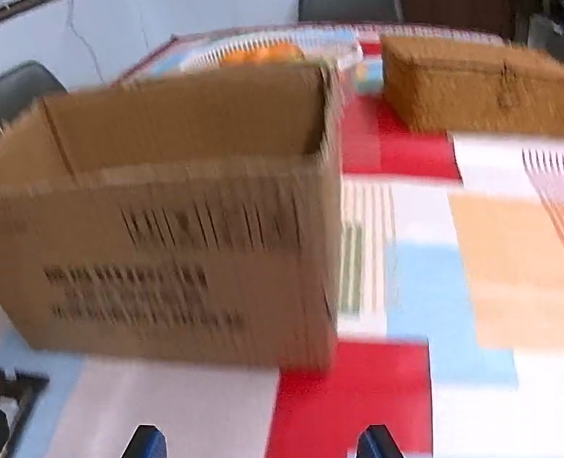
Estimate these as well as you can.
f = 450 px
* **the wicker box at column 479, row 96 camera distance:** 49.3 cm.
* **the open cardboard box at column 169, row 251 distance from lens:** 21.3 cm.
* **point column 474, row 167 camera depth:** 46.0 cm.
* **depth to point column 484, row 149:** 49.2 cm.
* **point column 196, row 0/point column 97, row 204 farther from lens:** Point column 196, row 0.
